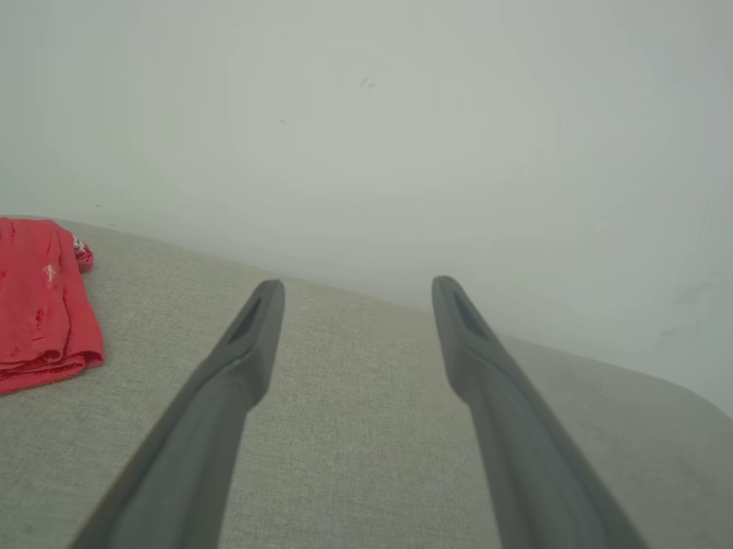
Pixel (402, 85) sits 54.4 centimeters from the camera.
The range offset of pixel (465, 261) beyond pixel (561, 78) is 13.5 centimeters.
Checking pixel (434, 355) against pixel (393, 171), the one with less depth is pixel (434, 355).
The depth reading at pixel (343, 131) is 57.3 centimeters.
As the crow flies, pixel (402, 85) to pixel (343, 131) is 11.1 centimeters.
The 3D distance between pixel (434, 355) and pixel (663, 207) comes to 54.6 centimeters.
